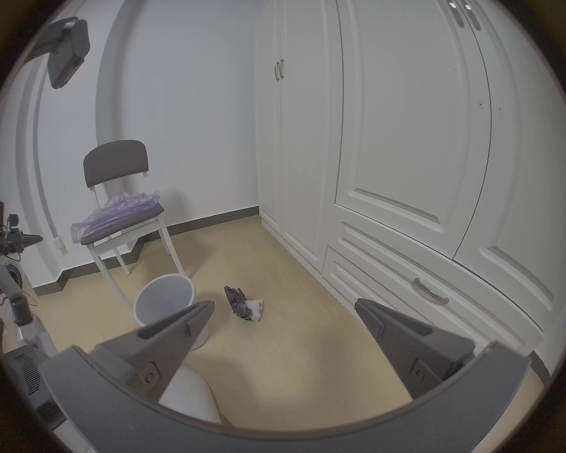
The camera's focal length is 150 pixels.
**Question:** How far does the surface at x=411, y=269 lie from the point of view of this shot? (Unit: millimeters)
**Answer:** 324 mm

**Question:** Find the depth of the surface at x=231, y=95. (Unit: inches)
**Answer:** 36.8 in

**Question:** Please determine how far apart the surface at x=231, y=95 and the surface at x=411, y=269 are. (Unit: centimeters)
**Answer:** 150.3 cm

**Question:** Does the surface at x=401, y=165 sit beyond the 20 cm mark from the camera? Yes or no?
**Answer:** yes

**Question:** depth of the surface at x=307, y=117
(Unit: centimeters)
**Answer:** 53.0 cm

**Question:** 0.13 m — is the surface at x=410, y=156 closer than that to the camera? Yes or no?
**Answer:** no

